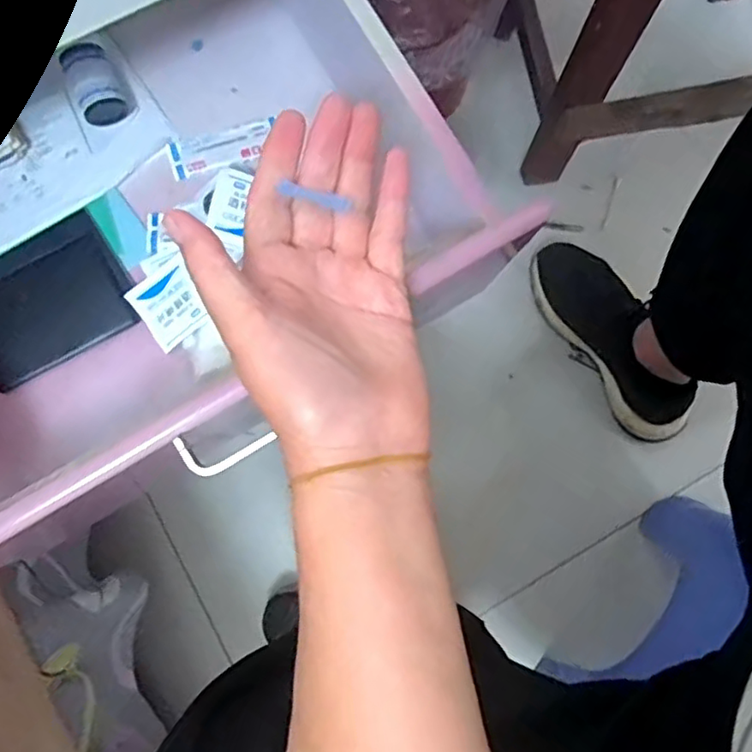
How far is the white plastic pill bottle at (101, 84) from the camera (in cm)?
42.5
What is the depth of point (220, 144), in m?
0.446
